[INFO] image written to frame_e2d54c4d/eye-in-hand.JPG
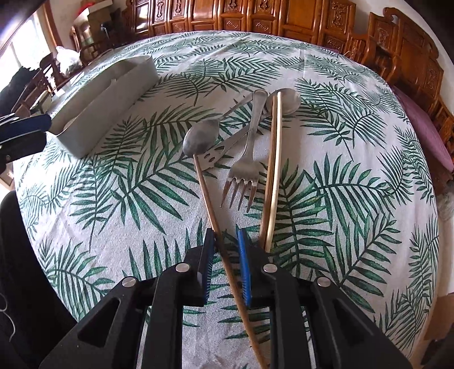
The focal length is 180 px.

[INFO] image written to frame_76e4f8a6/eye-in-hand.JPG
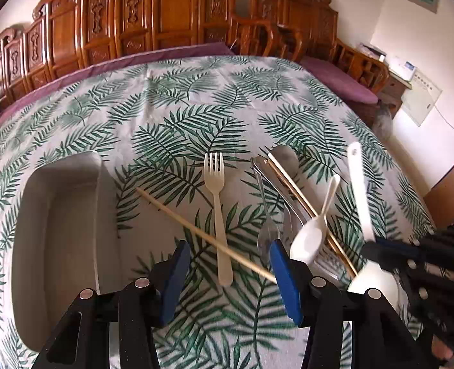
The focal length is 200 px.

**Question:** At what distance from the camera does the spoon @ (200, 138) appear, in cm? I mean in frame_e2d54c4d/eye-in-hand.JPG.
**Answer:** 16.5 centimetres

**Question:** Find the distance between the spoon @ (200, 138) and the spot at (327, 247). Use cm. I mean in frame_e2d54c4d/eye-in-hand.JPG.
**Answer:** 15.3 centimetres

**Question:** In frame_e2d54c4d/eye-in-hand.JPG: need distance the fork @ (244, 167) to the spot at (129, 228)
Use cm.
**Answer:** 11.9 centimetres

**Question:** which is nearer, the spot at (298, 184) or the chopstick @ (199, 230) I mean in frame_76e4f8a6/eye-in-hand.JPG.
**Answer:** The chopstick @ (199, 230)

